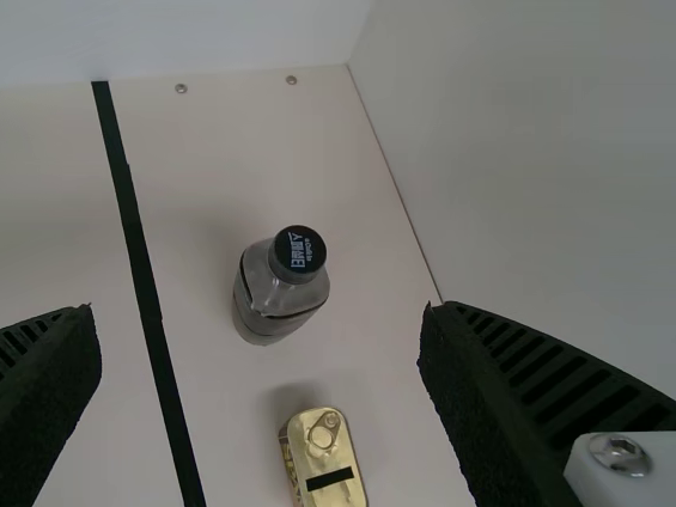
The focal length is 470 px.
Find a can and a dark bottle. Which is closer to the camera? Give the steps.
Can: at (315, 439), depth ~ 40.7 cm
Dark bottle: at (281, 281), depth ~ 34.1 cm
Compare the depths: 34.1 < 40.7
Closer: dark bottle
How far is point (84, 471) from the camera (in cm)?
39.8
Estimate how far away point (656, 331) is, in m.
0.328
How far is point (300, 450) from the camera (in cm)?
40.2
